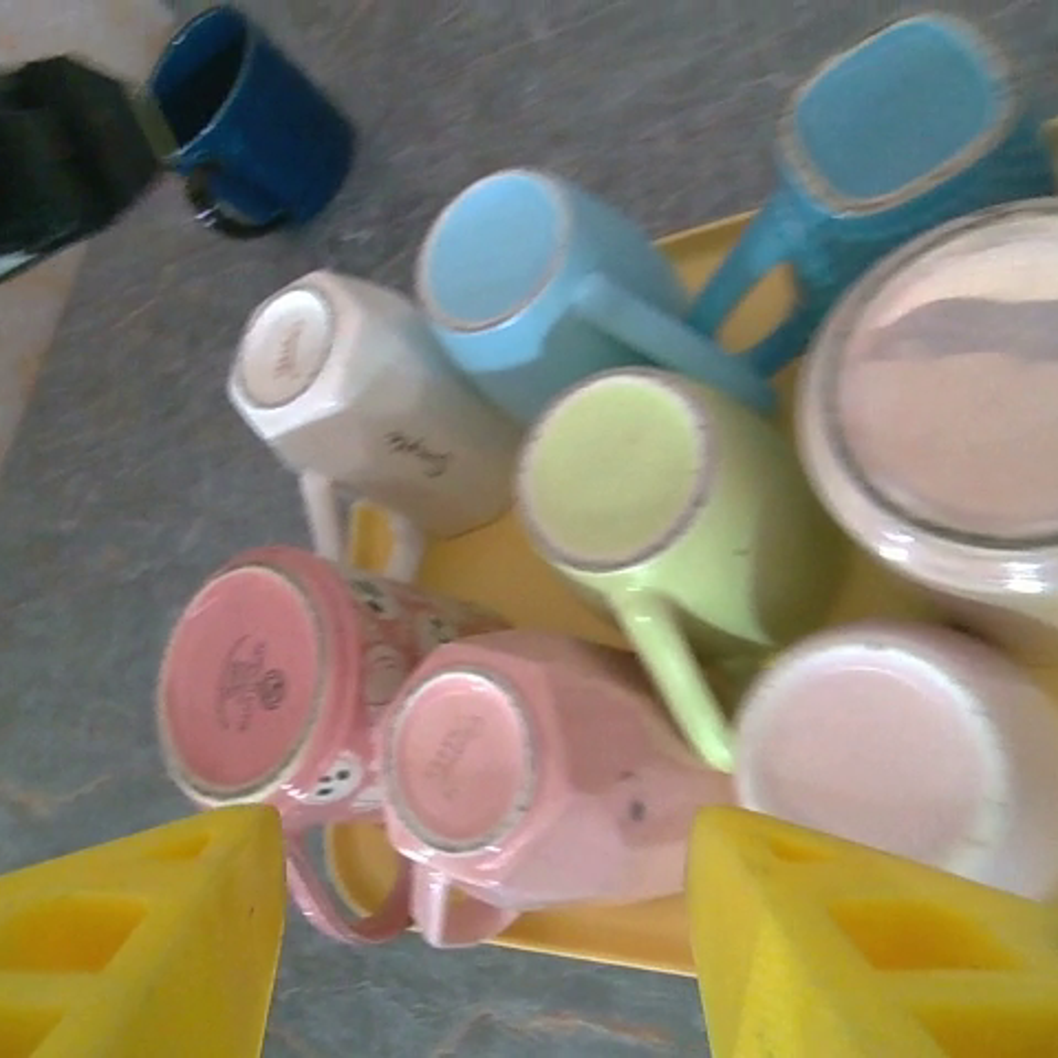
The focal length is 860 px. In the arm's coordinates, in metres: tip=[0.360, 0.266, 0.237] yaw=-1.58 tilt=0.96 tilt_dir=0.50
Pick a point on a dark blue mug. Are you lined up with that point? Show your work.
Dark blue mug: at (245, 111)
Where the gripper would land if lowered vertically: (890, 835)
Gap right in the picture ≈ -0.233 m
Gap up in the picture ≈ 0.340 m
Picture right, in the arm's axes = (cos(yaw), sin(yaw)) = (cos(-1.58), sin(-1.58)) = (-0.009, -1.000)
Picture up, in the arm's axes = (-sin(yaw), cos(yaw)) = (1.000, -0.009)
Move = gap right × picture right + gap up × picture up = -0.233 × (-0.009, -1.000) + 0.340 × (1.000, -0.009) = (0.342, 0.230) m
Goal = tip + move = (0.360, 0.266) + (0.342, 0.230) = (0.702, 0.496) m
Length of the move = √(0.342² + 0.230²) = 0.412 m
Lined up (within 0.02 m)? 0.412 ≥ 0.02, so no
